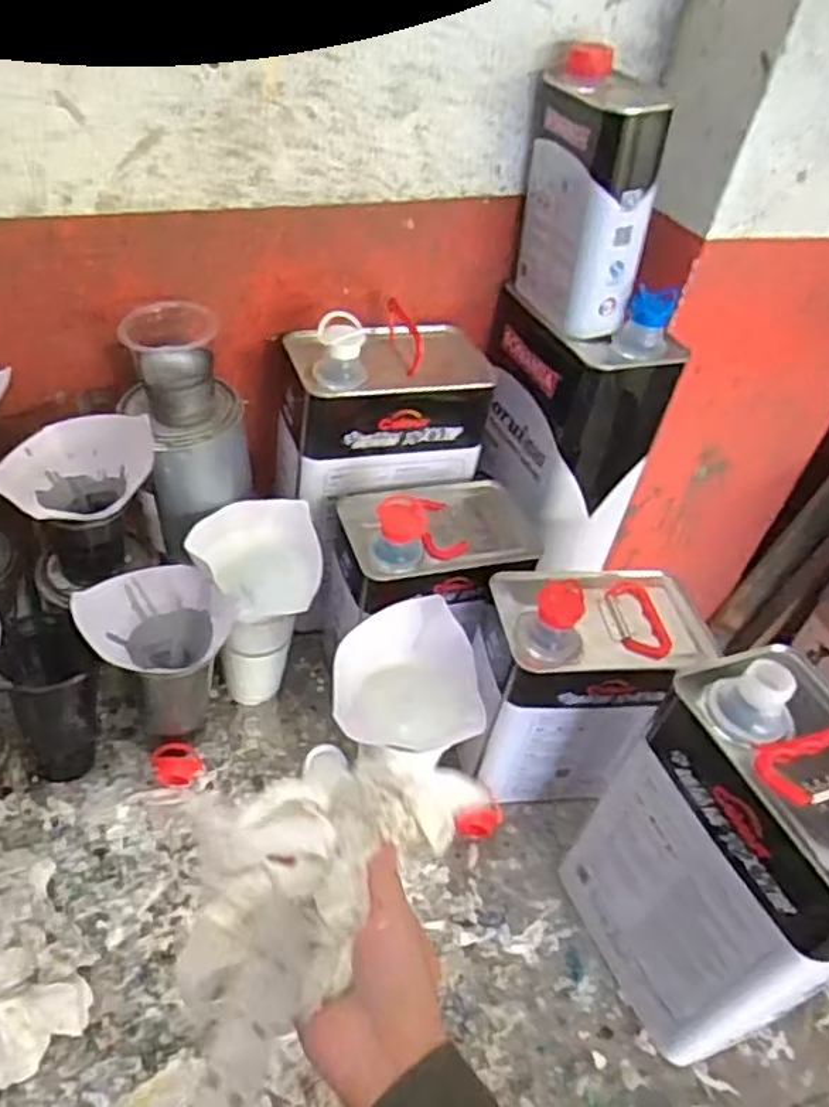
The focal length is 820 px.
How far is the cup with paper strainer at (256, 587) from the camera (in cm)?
75.3
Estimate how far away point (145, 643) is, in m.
0.64
